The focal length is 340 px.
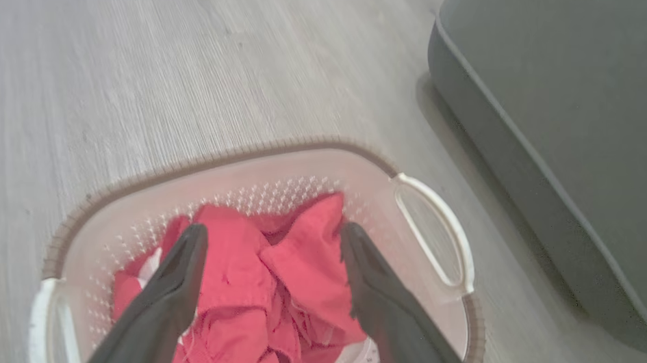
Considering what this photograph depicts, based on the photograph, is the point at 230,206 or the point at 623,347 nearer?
the point at 230,206

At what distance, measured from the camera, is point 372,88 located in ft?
2.057

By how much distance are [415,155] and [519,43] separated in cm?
20.5

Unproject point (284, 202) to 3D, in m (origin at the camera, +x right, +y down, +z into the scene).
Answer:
(-0.043, 0.023, 0.361)

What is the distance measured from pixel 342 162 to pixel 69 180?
0.326m

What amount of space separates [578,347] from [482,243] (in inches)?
7.63

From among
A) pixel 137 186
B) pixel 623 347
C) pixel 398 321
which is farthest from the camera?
pixel 623 347

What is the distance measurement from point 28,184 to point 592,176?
2.162ft

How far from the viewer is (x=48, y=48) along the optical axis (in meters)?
0.445

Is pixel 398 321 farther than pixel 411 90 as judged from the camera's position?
No

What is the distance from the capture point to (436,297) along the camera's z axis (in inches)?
12.15

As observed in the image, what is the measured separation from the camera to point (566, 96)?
16.50 inches

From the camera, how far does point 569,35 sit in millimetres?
404

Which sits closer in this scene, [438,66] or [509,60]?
[509,60]

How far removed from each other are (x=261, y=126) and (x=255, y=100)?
0.162ft

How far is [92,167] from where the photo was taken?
38.6cm

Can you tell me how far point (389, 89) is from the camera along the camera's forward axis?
638 millimetres

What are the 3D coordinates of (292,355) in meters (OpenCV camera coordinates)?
(-0.028, 0.155, 0.291)

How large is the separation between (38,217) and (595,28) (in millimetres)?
646

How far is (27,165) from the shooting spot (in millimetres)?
361

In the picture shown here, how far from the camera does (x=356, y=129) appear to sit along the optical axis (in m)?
0.563

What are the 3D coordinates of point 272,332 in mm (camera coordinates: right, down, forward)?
(-47, 136, 293)

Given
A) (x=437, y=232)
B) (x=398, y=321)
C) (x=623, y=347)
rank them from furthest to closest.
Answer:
(x=623, y=347), (x=437, y=232), (x=398, y=321)
